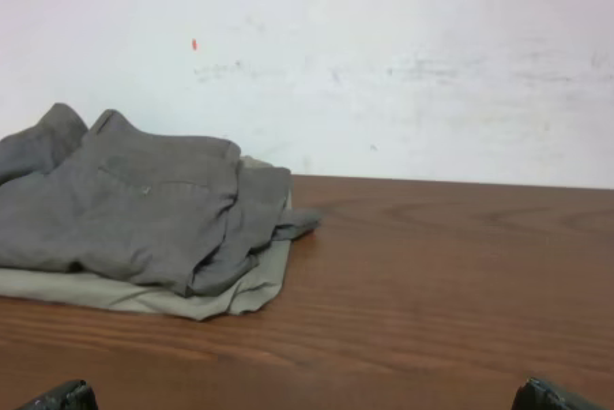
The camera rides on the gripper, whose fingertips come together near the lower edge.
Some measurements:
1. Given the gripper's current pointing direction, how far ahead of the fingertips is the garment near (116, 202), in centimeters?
33.8 centimeters
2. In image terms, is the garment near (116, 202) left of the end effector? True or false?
true
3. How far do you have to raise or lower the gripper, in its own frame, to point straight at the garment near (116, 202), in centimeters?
down by 8.0 centimeters
